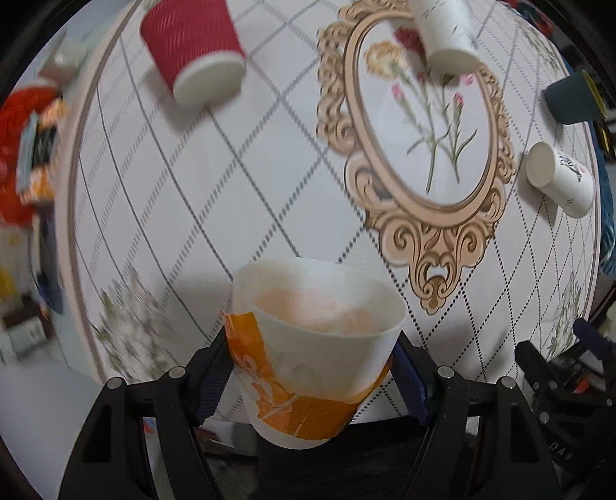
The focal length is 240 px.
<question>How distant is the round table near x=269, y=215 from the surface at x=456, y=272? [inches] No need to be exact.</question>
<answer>7 in</answer>
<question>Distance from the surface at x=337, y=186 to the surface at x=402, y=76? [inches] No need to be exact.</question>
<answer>5 in</answer>
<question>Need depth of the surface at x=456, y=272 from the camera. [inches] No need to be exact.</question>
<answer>7 in</answer>
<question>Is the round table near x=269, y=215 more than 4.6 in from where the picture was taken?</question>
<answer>Yes</answer>
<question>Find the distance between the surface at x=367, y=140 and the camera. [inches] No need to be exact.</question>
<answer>7 in</answer>
